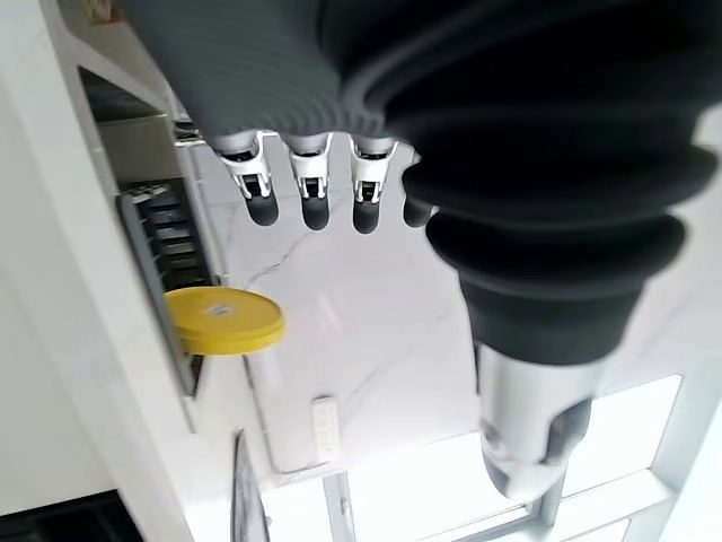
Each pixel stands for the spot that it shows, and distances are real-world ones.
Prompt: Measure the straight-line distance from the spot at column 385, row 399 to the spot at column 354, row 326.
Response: The distance is about 9.7 inches.

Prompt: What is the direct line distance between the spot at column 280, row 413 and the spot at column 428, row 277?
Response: That's roughly 19.5 inches.

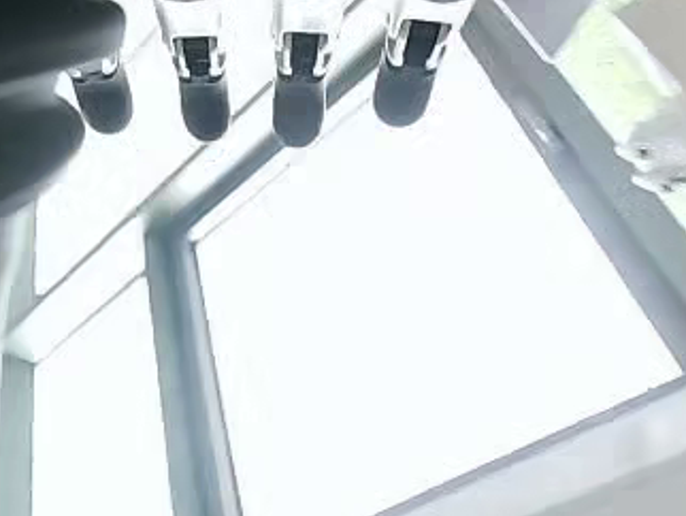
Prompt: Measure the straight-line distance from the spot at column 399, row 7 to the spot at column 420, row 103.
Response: The distance is about 1.3 inches.

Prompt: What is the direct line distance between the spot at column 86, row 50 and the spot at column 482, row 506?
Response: That's roughly 40.2 inches.

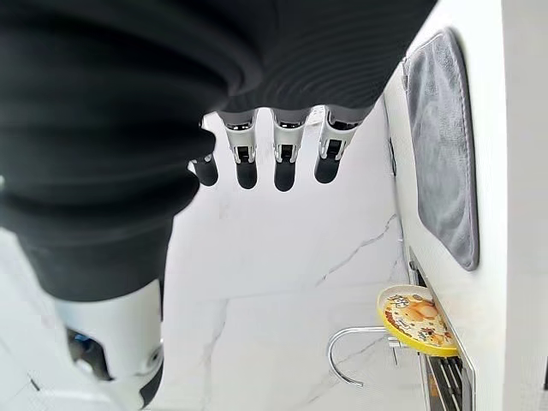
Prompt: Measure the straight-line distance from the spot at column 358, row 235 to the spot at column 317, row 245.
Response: The distance is about 4.8 inches.

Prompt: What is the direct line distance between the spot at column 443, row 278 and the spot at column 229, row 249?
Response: That's roughly 24.8 inches.

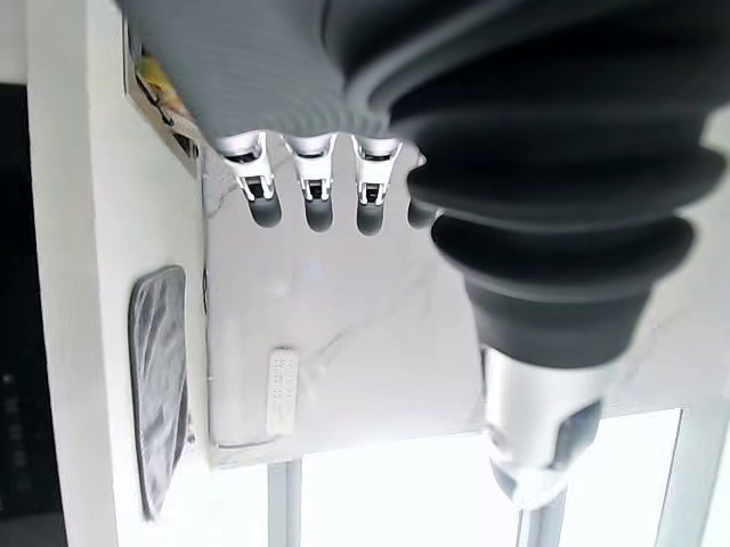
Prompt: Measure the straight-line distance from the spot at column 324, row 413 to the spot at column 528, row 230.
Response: The distance is about 33.5 inches.

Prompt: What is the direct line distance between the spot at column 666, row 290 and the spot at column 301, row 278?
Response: That's roughly 41.6 inches.

